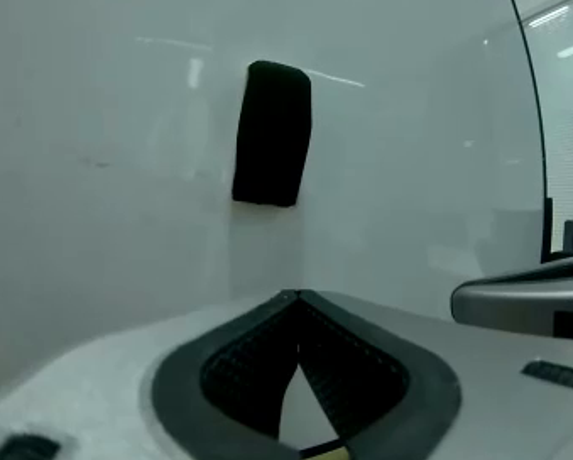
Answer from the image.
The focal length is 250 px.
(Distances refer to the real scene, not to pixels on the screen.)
So how far is the spot at (301, 43) from the spot at (239, 249)? Use a full sentence. The estimated distance from the spot at (239, 249) to the spot at (301, 43) is 19.4 centimeters.
So how far is the spot at (497, 240) from the spot at (323, 132)? Use a full sentence. The estimated distance from the spot at (323, 132) to the spot at (497, 240) is 34.9 centimeters.
So how far is the spot at (289, 401) from the spot at (294, 281)? Use a full sentence. The estimated distance from the spot at (294, 281) to the spot at (289, 401) is 12.6 centimeters.
From this vantage point, how far off is the spot at (301, 43)? Use a full sentence. The depth of the spot at (301, 43) is 19.4 centimeters.
Less than 40 centimeters between the lens and the spot at (239, 249)? Return a boolean. true
Is it the spot at (497, 240) or the spot at (320, 146) that's farther from the camera? Use a full sentence. Of the spot at (497, 240) and the spot at (320, 146), the camera is farther from the spot at (497, 240).
I need to know if the spot at (323, 132) is closer than 50 centimeters to the camera. Return a boolean. true
does the spot at (289, 401) sit further than 20 centimeters away from the lens
Return a boolean. true
